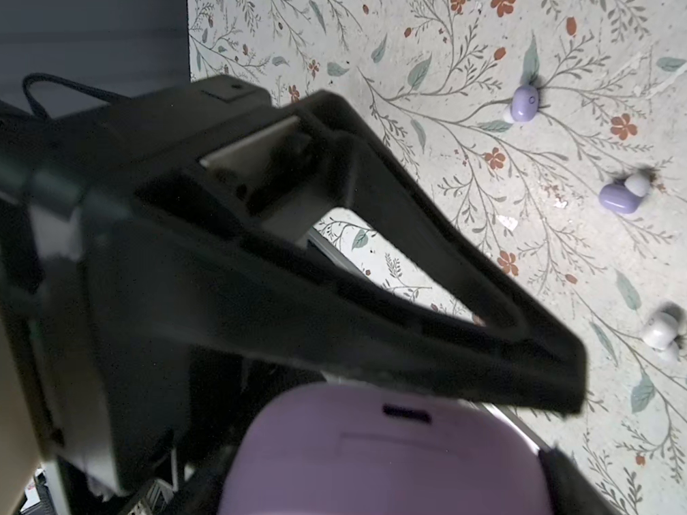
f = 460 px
What is the distance between the camera and point (x=629, y=208)? about 242mm
what is distance of point (x=212, y=26) to the camera about 564mm
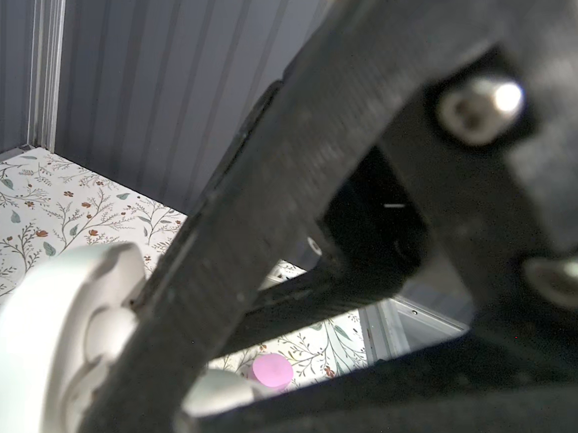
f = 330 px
What is the distance between the camera and point (x=253, y=55)? about 583mm
what is distance of point (x=69, y=106) to the camera about 621mm
